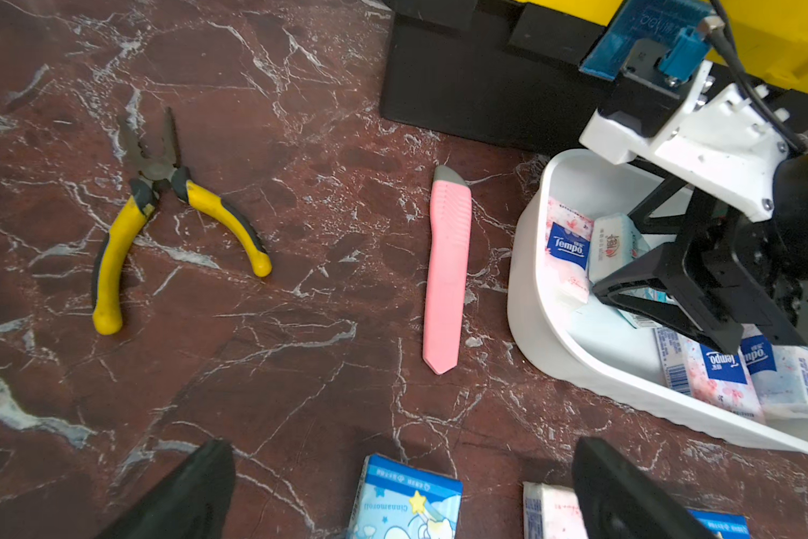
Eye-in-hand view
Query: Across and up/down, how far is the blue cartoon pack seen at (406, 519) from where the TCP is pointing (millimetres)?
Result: Right by 2mm, down by 106mm.
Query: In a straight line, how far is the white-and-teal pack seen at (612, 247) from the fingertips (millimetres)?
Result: Approx. 230mm.
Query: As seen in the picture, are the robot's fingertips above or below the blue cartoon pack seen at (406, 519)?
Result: Above.
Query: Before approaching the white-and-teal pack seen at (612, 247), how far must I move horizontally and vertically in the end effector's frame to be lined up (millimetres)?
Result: Right by 152mm, down by 29mm.
